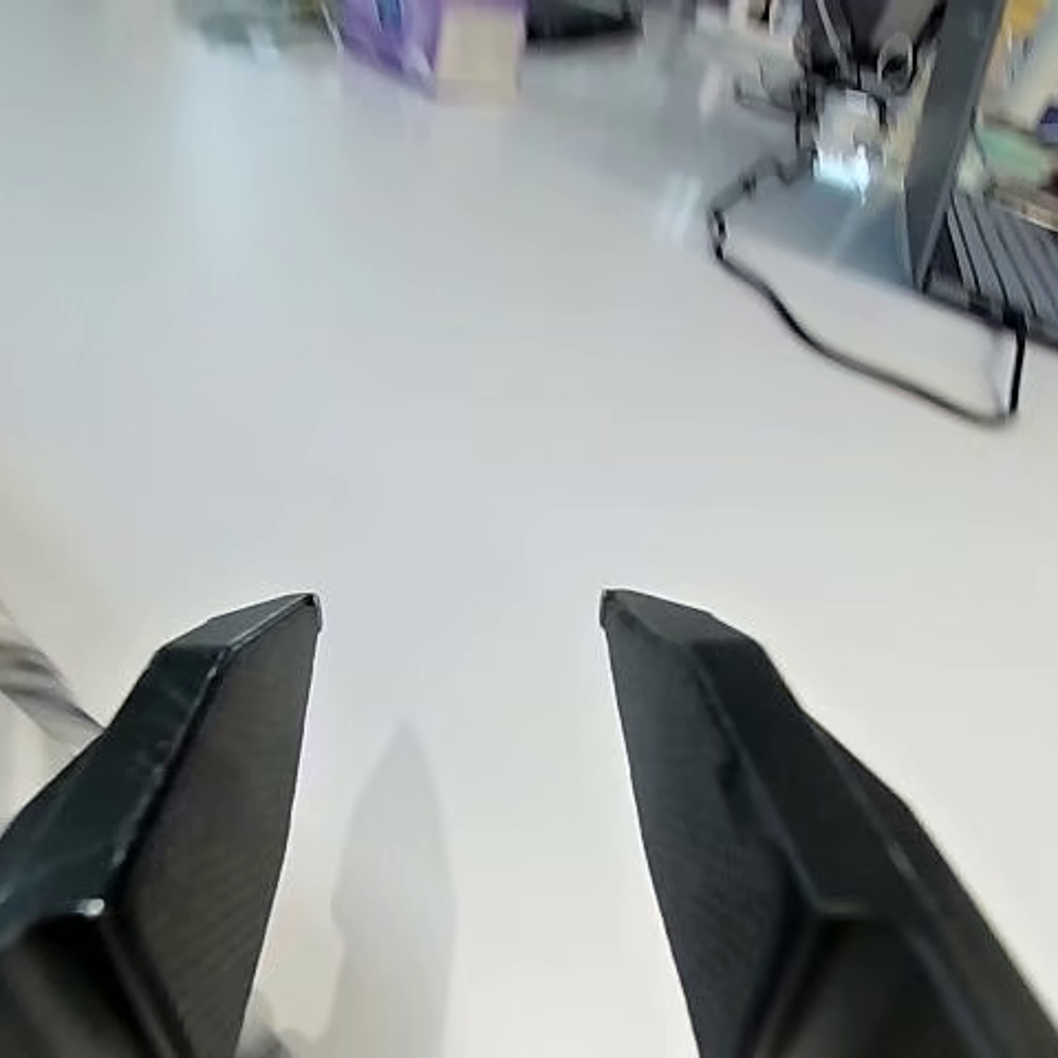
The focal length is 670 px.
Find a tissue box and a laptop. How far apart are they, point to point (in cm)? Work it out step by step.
Tissue box: pixel (459, 49), depth ~ 53.6 cm
Laptop: pixel (984, 258), depth ~ 44.6 cm
Difference across the image ~ 40.9 cm
Depth difference = 53.6 - 44.6 = 9.0 cm
Total distance = sqrt(difference across the image**2 + depth difference**2) = sqrt(40.9**2 + 9.0**2) = 41.9 cm
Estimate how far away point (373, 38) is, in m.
0.555
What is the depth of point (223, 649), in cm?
7.3
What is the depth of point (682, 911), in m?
0.072
